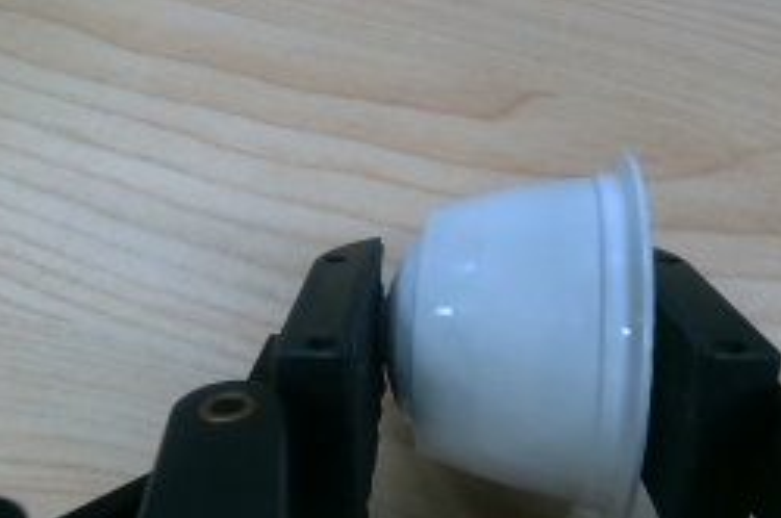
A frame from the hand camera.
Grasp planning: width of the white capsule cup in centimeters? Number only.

3.1

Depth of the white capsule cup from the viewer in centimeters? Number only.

8.0

